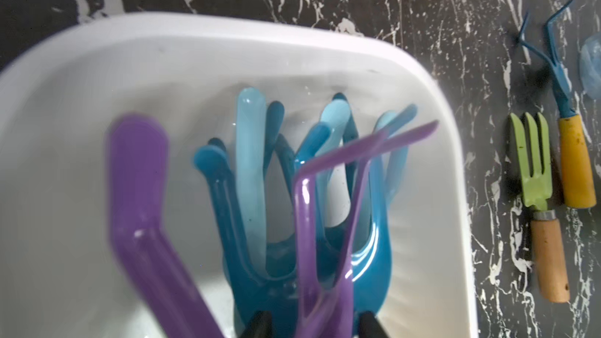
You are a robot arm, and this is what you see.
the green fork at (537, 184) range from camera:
0.254 m.
